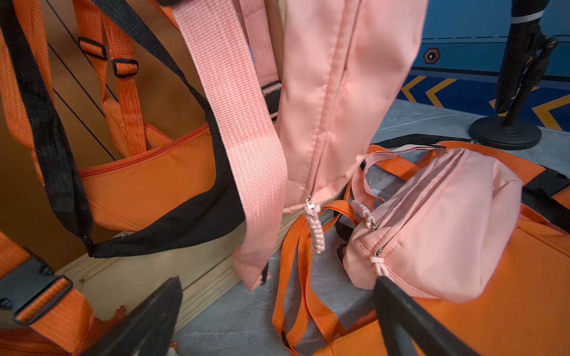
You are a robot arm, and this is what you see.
So how far away from us is point (191, 303) in this picture? In millimeters, please. Format: JSON -> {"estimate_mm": 308}
So how far away from us is point (236, 123) in this picture? In millimeters, please. Format: JSON -> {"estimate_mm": 108}
So how far away from us is point (449, 17) in this picture? In millimeters, please. Format: JSON -> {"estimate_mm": 549}
So how far away from us is point (341, 211) in this picture? In millimeters, please. Format: JSON -> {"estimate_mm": 338}
So how far away from us is point (316, 267) in this picture? In millimeters, please. Format: JSON -> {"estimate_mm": 343}
So how far away from us is point (422, 112) in this picture? In millimeters, please. Format: JSON -> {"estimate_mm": 599}
